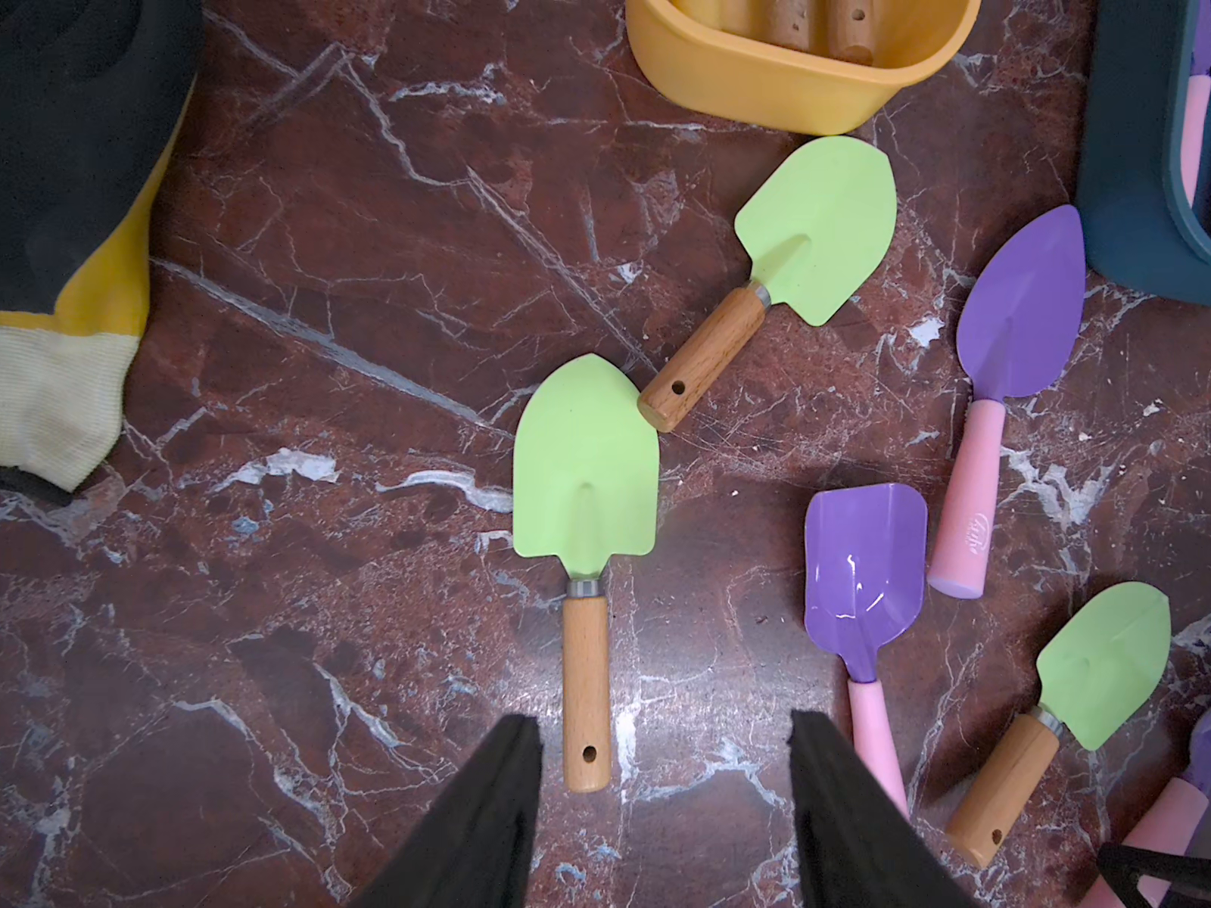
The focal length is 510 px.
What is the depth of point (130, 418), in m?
0.23
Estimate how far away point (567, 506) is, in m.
0.26
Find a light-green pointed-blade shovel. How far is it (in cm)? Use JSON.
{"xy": [586, 449], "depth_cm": 26.1}
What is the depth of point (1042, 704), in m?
0.30
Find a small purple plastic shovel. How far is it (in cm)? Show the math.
Position in the image: (1025, 300)
Endpoints: (927, 575), (1064, 205)
Size in the image = sqrt((1064 - 927)**2 + (575 - 205)**2) = 395 px
Real size ~ 21.0 cm
Distance from the camera = focal length * real size / size in the image = 510 * 21.0 / 395 = 27.1 cm
